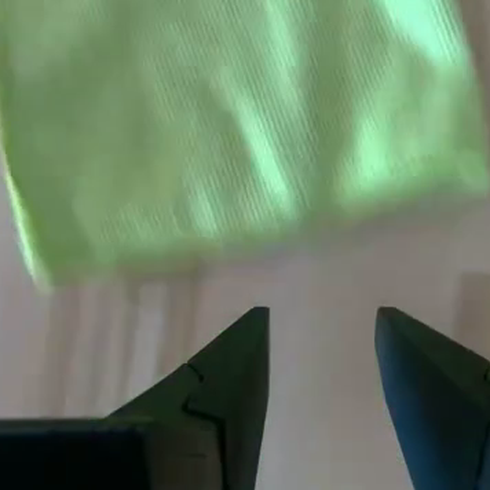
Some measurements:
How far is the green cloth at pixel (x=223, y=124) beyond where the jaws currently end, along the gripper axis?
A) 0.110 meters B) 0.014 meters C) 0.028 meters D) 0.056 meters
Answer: D) 0.056 meters
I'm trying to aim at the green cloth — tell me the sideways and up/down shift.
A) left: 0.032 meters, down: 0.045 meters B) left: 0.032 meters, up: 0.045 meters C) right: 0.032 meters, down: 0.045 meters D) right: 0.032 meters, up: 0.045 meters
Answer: B) left: 0.032 meters, up: 0.045 meters
